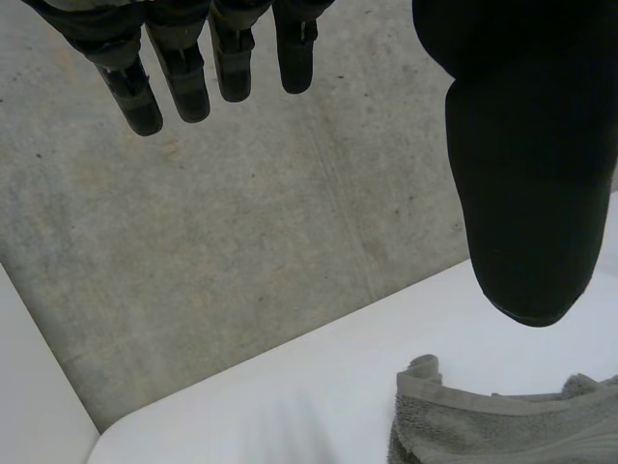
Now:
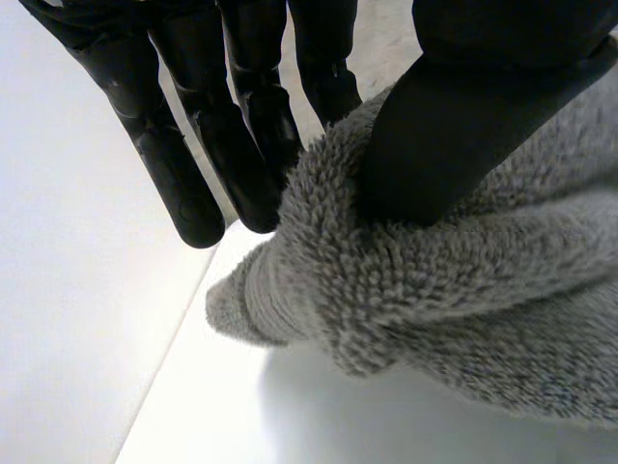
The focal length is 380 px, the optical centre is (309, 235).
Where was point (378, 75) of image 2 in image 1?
[265, 292]
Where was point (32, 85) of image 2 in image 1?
out of view
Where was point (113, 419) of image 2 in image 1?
out of view
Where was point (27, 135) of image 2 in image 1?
out of view
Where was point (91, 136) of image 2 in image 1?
out of view
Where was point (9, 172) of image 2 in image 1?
out of view
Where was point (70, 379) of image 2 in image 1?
out of view
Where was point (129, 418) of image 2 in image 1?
out of view
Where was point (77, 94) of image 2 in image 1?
out of view
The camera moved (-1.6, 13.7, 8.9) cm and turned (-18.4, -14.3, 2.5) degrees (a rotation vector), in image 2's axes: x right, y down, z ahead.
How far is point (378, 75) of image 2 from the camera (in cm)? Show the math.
Same point in image 1: (265, 292)
Lens distortion: small
Corrected for the turn = (265, 292) rotated by (18.4, 14.3, -2.5) degrees = (361, 168)
Parallax in y = 168 − 75 = 93 px
Pixels from centre = 168 − 235 = -67 px
Depth = (focal length × move down − pixels from centre × move ahead) / parallax = (380 × 13.7 − (-67) × 8.9) / 93 = (5206 − (-596.3)) / 93 = 5802.3 / 93 = 62.4 cm
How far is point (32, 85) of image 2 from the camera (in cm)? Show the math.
Same point in image 1: out of view, so can't triangulate
Estimated depth ≈ 41.7 cm
